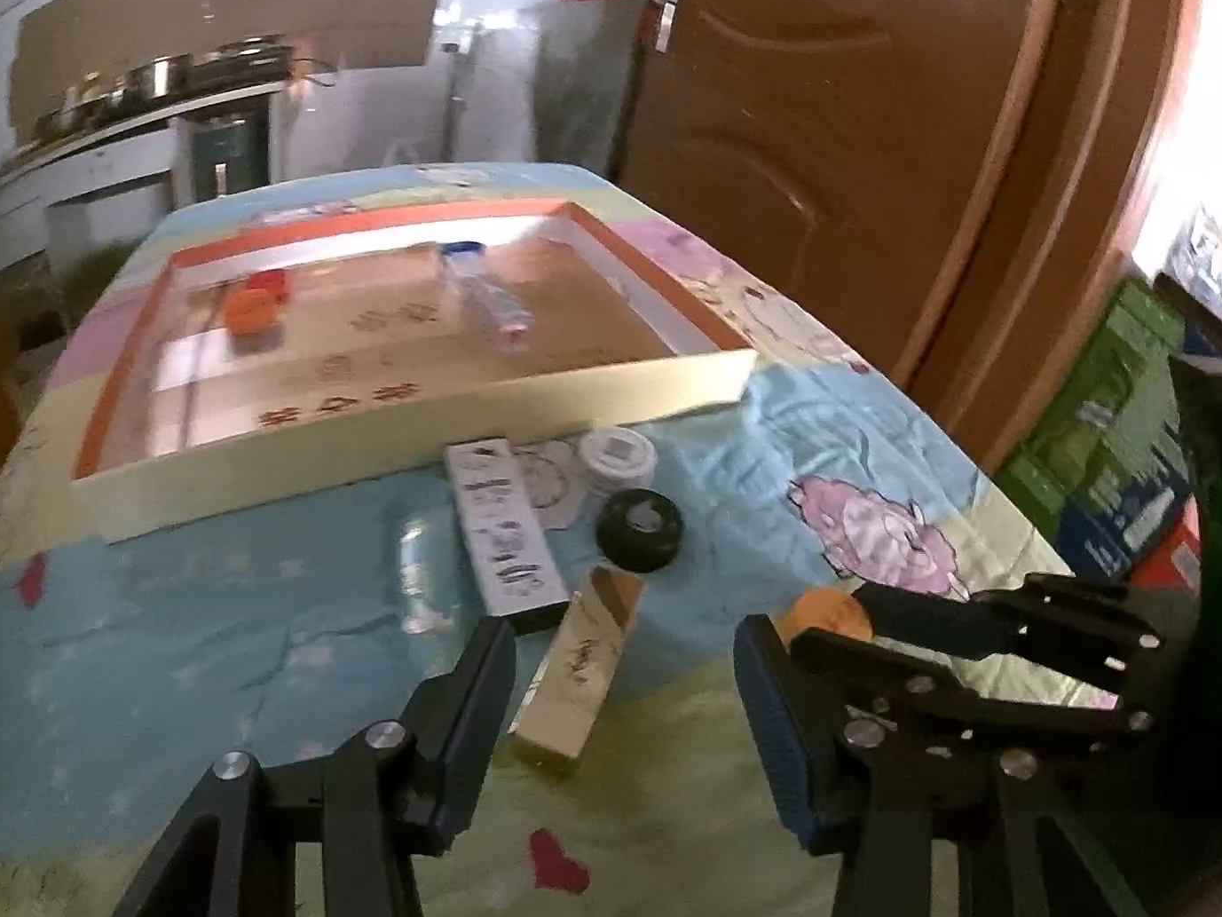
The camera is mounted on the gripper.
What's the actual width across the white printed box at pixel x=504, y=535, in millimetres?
25 mm
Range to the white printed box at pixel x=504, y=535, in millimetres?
173 mm
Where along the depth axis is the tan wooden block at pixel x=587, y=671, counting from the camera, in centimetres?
13.8 cm
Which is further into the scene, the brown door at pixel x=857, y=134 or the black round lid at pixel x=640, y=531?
the brown door
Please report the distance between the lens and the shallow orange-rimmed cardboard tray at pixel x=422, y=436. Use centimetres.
18.9 cm
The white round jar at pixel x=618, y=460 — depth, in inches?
8.1 in
